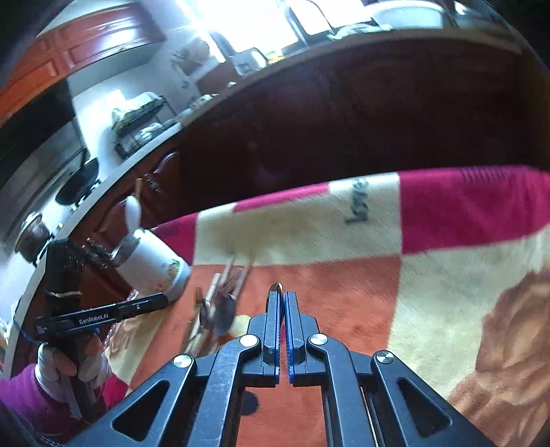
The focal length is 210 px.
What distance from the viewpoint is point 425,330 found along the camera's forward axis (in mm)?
140

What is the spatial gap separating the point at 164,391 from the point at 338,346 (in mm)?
68

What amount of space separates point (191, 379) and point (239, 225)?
0.28 m

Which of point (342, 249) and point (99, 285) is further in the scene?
point (99, 285)

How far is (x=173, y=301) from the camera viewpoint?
33.5 cm

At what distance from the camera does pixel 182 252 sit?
15.92 inches

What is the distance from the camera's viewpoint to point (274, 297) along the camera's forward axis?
11.5cm

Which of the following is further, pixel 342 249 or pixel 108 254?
pixel 108 254

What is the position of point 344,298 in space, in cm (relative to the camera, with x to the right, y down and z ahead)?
(6.9, 5.5, 20.2)

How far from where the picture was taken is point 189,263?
1.265 ft

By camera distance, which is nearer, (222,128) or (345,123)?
(345,123)

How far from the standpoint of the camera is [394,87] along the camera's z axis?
523mm

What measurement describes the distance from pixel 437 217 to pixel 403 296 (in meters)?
0.09

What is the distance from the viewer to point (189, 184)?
42.27 inches

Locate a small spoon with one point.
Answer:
(275, 286)

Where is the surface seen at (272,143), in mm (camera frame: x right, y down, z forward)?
(-19, -481, 929)

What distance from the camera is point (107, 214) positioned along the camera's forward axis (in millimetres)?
692

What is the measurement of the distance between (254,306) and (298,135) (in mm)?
833
